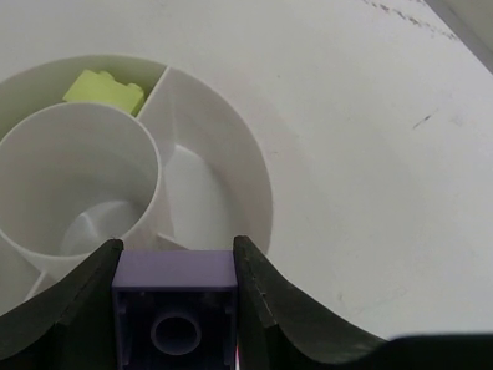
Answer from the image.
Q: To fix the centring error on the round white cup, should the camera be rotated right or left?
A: Left
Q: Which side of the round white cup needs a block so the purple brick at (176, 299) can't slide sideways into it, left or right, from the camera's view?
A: Right
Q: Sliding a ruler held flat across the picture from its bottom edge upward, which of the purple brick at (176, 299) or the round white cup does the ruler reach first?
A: The purple brick
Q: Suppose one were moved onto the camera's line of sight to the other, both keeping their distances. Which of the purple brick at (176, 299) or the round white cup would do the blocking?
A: The purple brick
